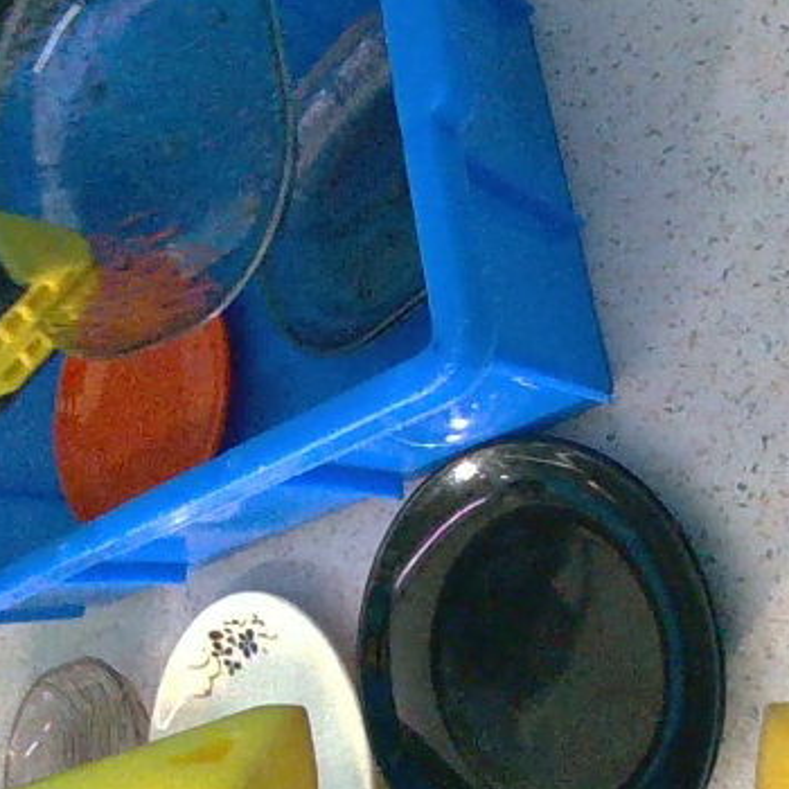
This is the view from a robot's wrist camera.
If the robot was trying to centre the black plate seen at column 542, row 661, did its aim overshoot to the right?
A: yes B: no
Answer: B
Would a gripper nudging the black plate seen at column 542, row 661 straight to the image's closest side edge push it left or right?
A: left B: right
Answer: B
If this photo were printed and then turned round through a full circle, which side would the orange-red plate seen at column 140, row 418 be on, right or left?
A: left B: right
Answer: A
